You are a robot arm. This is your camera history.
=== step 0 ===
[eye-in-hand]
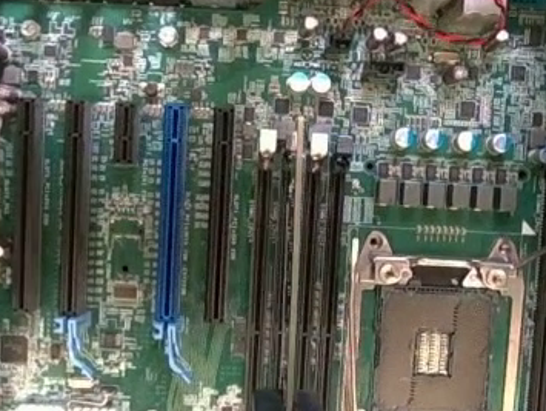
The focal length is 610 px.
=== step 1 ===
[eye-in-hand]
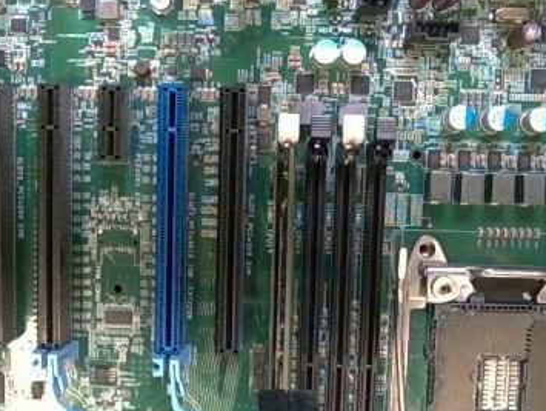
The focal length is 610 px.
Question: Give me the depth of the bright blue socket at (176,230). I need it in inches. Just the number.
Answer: 8.0

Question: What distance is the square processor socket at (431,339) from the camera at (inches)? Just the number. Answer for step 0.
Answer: 10.4

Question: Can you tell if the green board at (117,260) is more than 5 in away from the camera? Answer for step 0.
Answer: yes

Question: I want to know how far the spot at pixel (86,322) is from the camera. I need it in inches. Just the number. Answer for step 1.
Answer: 8.2

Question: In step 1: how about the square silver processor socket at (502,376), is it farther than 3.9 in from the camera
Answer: yes

